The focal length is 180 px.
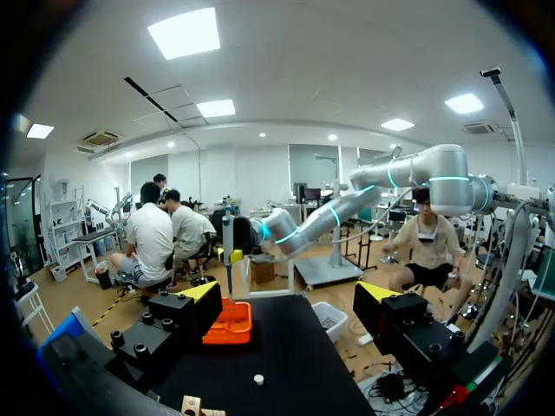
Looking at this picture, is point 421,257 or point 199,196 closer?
point 421,257

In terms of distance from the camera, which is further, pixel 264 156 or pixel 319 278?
pixel 264 156

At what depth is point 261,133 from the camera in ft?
13.06

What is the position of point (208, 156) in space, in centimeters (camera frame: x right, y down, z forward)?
(-223.5, -173.2, 477.6)

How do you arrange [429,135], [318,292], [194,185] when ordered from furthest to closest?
1. [194,185]
2. [429,135]
3. [318,292]

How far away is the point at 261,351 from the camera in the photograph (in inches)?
16.43

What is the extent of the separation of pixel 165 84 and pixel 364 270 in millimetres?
3735

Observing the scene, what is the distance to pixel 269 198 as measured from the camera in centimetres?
533.2

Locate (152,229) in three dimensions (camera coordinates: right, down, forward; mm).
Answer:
(-1096, 104, 1215)

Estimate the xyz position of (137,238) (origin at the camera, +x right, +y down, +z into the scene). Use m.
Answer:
(-1.219, 0.183, 1.139)

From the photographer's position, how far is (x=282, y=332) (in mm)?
501

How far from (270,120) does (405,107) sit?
2670 millimetres

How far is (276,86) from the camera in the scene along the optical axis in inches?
82.12

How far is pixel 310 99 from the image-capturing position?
2.53m

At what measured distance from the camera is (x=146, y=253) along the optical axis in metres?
1.15

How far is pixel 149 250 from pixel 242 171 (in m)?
4.19

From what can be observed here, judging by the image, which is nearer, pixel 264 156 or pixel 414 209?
pixel 414 209

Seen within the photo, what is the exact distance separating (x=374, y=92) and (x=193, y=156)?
4.86 meters

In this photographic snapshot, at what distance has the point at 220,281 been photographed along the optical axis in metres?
2.32

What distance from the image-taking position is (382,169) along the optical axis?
0.54 meters

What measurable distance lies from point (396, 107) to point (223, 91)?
2.84 m

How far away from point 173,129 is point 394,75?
13.286ft

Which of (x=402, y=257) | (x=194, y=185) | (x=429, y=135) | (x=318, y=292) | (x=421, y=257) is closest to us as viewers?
(x=421, y=257)
